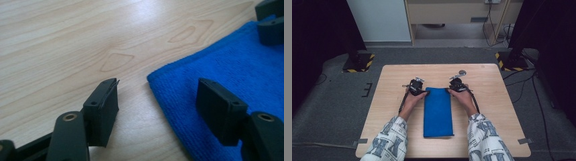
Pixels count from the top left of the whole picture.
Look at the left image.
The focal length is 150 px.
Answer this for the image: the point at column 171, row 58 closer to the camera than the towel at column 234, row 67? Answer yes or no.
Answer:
no
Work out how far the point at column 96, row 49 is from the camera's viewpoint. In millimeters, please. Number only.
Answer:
128
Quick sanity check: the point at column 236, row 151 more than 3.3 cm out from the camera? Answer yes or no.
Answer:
yes
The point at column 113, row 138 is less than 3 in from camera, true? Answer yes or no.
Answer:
no
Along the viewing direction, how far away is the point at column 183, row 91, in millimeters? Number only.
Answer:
95
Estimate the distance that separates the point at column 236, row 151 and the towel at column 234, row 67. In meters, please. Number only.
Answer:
0.060
